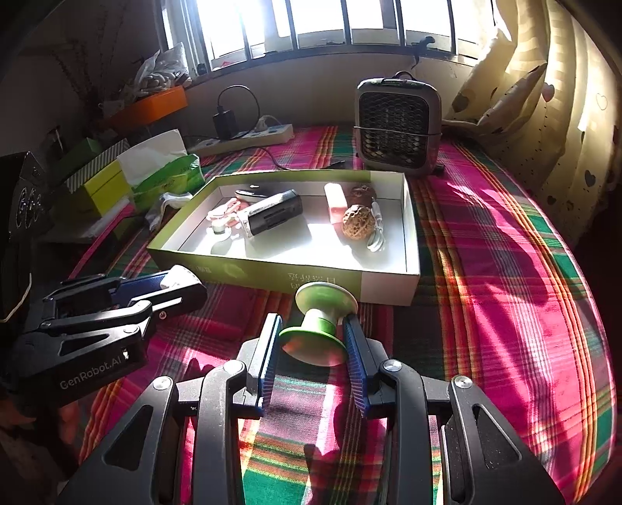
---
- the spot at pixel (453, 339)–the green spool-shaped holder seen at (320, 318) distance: 103 mm
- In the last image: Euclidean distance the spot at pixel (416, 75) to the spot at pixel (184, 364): 706 mm
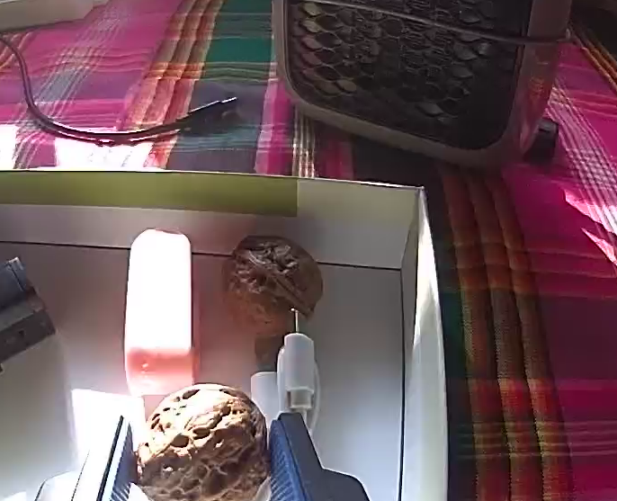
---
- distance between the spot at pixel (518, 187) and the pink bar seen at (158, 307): 159 mm
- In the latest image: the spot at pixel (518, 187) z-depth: 224 mm
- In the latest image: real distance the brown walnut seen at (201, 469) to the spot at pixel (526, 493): 92 mm
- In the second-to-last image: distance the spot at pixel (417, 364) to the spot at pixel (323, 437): 74 mm
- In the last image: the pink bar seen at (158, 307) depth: 143 mm
